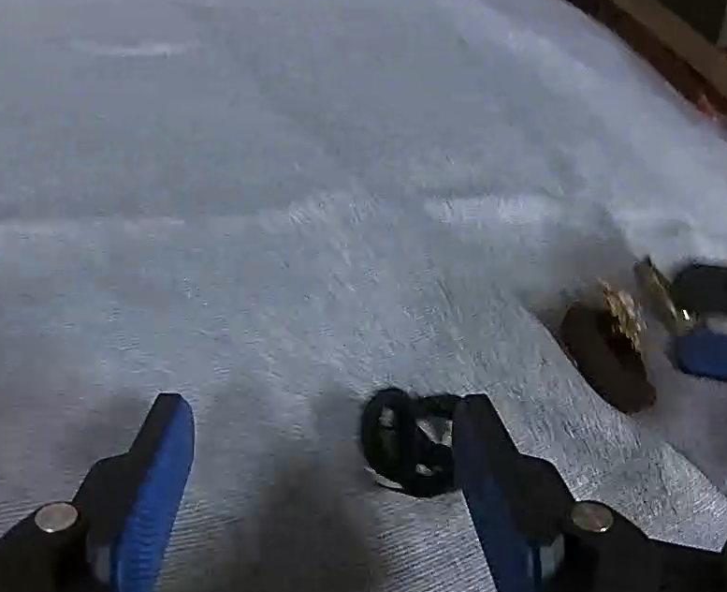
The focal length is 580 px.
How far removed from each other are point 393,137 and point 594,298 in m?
0.106

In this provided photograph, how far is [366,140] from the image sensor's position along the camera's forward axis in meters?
0.229

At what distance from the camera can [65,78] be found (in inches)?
8.00

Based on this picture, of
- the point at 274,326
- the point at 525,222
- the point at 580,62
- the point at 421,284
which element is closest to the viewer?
the point at 274,326

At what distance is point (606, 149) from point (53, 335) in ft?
0.988

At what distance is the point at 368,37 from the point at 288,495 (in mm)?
257

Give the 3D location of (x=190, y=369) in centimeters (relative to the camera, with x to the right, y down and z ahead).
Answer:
(-4.4, 1.9, 14.3)

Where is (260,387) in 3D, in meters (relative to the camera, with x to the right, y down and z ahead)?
(-0.026, 0.024, 0.146)

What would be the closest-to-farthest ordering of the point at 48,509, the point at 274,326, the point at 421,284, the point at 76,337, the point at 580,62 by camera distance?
the point at 48,509
the point at 76,337
the point at 274,326
the point at 421,284
the point at 580,62

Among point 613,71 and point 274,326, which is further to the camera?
point 613,71

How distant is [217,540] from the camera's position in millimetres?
119

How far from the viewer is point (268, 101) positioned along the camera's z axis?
227mm

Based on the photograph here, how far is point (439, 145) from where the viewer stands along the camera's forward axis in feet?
0.805

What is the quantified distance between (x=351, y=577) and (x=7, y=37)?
0.869ft

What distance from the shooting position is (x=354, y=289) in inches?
6.88

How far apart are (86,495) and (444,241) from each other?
15.1 cm

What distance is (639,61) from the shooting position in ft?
1.640

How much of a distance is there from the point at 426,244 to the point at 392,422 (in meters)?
0.075

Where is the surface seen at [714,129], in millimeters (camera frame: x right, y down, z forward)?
(354, -157, 480)

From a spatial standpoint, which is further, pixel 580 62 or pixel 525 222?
pixel 580 62

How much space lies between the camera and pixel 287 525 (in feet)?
0.413

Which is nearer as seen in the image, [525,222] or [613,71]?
[525,222]

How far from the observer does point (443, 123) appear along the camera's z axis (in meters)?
0.261
